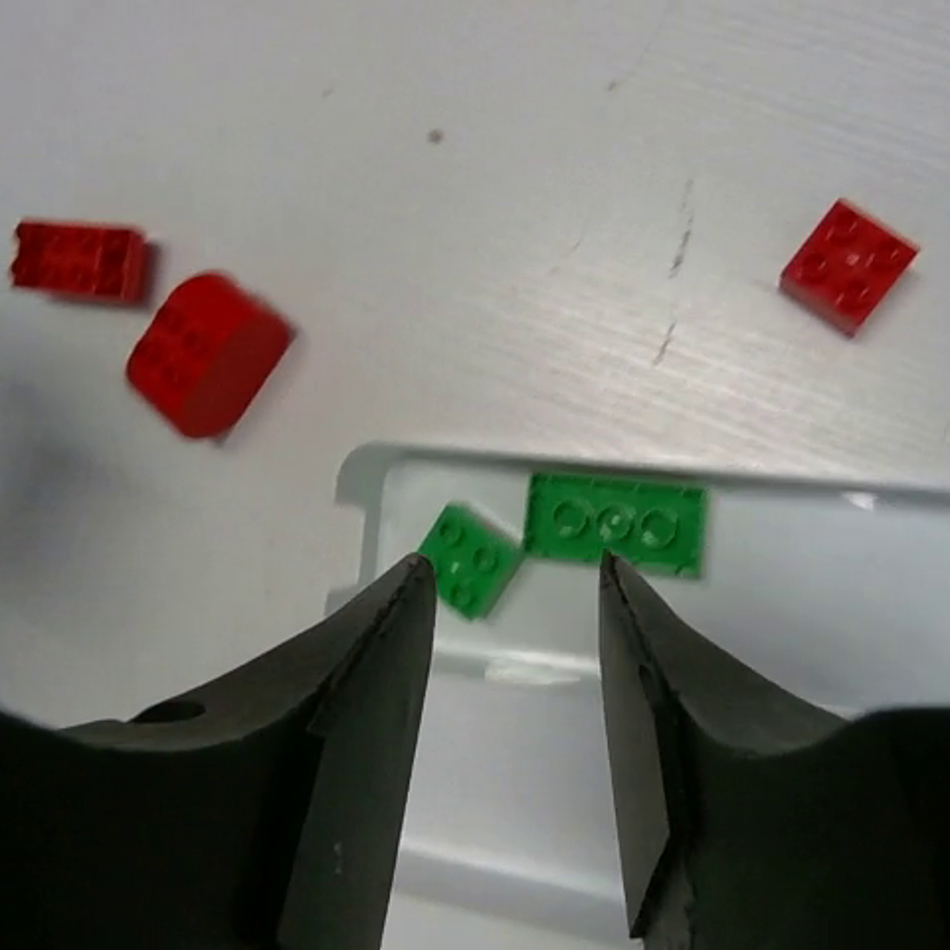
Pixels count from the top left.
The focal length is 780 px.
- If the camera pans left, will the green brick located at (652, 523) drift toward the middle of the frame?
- no
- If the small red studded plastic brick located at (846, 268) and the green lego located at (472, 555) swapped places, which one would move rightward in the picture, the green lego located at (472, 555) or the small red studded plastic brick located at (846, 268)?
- the green lego
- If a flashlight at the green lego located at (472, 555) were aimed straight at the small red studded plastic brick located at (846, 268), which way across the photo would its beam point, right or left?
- right
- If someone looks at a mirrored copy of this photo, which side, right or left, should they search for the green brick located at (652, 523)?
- left
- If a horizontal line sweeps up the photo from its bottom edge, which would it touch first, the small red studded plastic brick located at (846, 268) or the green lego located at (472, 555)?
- the green lego
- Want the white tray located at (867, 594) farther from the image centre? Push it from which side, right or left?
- left
